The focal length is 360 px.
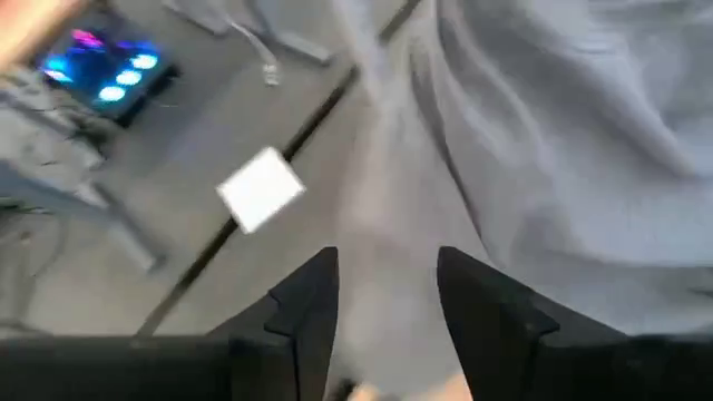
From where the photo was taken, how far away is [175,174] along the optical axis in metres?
1.762

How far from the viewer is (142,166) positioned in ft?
6.100

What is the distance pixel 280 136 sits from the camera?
1.654m

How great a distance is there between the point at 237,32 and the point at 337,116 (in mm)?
954

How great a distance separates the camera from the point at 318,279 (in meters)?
0.083

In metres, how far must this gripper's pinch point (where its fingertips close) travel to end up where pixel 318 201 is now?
1.368

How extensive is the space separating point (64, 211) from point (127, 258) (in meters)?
0.317

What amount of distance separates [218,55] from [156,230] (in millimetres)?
1044

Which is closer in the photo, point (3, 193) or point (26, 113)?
point (3, 193)

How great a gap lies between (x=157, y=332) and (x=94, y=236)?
0.685 meters

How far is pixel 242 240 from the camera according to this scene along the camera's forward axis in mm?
1494

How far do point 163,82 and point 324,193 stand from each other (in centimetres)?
132.9

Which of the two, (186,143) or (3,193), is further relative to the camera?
(186,143)

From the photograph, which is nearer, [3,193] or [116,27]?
[3,193]

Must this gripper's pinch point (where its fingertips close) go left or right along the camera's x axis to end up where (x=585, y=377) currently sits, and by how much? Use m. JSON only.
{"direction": "right", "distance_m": 0.020}

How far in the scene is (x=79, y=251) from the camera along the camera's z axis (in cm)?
173.9

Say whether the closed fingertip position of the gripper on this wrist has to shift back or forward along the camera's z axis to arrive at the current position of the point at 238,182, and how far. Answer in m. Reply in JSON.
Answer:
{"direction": "forward", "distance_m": 1.509}

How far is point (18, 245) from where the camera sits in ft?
6.199

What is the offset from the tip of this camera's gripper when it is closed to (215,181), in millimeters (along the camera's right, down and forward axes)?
(-675, -124, 1557)

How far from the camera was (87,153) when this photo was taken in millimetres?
2019

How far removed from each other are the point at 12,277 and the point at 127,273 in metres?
0.744

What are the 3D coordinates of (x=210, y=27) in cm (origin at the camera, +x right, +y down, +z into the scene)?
(-90.0, -106.4, 215.7)

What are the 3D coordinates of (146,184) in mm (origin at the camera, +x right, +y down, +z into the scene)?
(-1068, -97, 1799)

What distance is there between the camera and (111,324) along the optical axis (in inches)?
59.36

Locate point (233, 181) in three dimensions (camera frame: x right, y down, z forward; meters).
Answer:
(-0.570, -0.103, 1.633)
